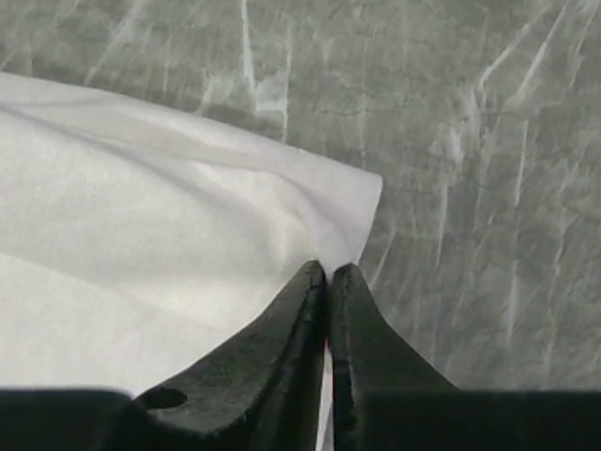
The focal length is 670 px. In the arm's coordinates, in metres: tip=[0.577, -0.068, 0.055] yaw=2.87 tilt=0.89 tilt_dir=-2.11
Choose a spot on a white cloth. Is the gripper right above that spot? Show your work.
White cloth: pixel (10, 232)
Spot straight below the gripper: (290, 258)
Gap right in the picture ≈ -0.069 m
Gap up in the picture ≈ 0.010 m
Picture right, in the arm's axes = (cos(yaw), sin(yaw)) = (cos(2.87), sin(2.87)) = (-0.963, 0.268)
Picture up, in the arm's axes = (-sin(yaw), cos(yaw)) = (-0.268, -0.963)
Move = gap right · picture right + gap up · picture up = -0.069 · (-0.963, 0.268) + 0.010 · (-0.268, -0.963) = (0.064, -0.028) m
Goal = tip + move = (0.577, -0.068) + (0.064, -0.028) = (0.641, -0.096) m
Distance to move = √(0.064² + (-0.028)²) = 0.070 m
Lined up (within 0.02 m)? 0.070 ≥ 0.02, so no
